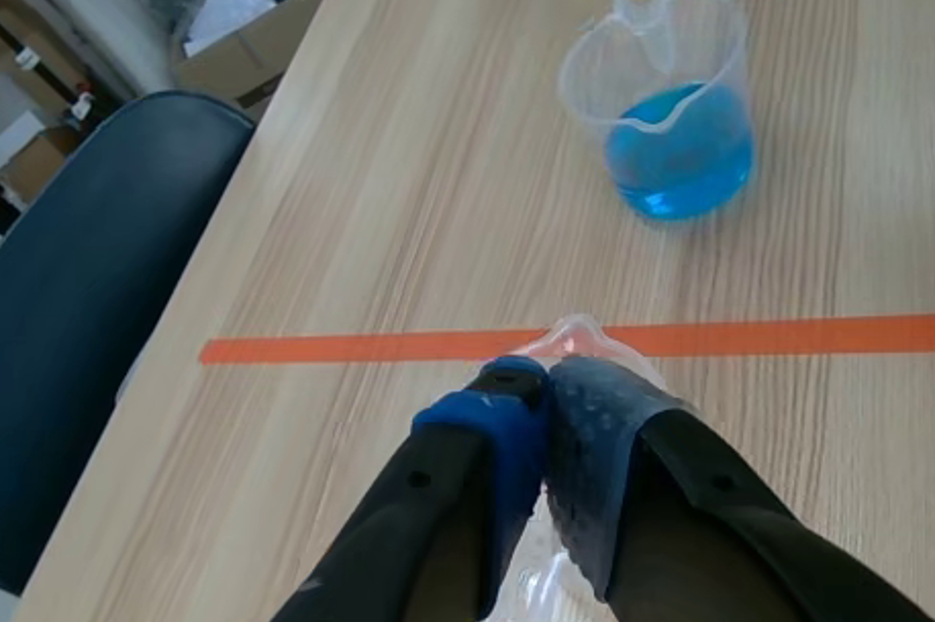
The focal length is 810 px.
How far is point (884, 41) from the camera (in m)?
0.448
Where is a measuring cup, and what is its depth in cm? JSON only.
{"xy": [652, 82], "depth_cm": 44.8}
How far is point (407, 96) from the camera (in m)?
0.629
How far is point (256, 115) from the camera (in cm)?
231.3
